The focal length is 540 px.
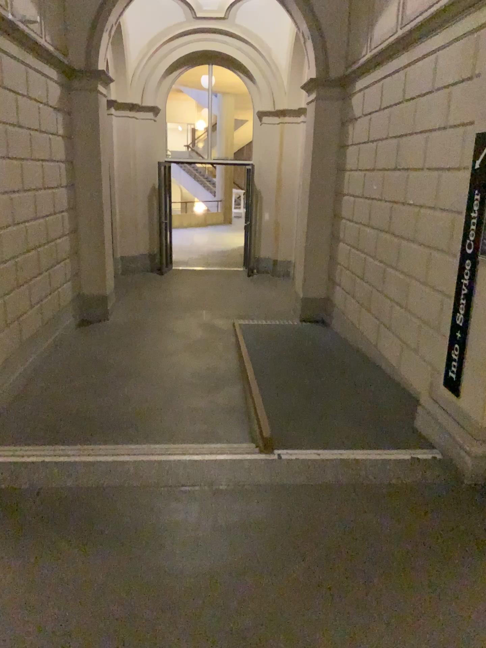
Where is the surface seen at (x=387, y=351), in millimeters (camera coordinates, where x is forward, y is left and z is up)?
(4785, -1288, -310)

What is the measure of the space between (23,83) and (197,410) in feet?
10.7

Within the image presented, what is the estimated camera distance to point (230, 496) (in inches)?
107

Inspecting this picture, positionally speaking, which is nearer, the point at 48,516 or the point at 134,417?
the point at 48,516

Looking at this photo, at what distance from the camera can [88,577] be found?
215cm

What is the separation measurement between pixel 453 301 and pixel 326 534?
5.47 feet

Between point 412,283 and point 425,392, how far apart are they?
93 centimetres

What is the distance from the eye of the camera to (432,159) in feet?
12.9

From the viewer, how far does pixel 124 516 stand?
2.53 meters

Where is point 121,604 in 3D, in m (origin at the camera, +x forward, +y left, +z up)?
(2.02, 0.45, -1.08)

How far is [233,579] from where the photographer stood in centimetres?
216

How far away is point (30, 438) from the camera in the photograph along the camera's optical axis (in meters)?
4.03

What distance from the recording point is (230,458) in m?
3.06

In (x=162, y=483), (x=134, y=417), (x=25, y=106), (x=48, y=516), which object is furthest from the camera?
(x=25, y=106)

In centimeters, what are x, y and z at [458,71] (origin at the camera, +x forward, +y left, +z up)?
(358, -143, 163)

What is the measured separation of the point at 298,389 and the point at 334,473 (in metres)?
1.37

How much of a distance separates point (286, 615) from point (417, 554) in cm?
69

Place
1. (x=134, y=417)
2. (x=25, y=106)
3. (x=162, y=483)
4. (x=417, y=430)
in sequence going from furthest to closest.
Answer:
1. (x=25, y=106)
2. (x=134, y=417)
3. (x=417, y=430)
4. (x=162, y=483)

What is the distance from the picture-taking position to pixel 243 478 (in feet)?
9.41

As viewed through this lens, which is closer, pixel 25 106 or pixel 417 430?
pixel 417 430

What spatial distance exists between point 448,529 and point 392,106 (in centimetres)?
373

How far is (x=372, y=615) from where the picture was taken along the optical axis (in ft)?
6.59
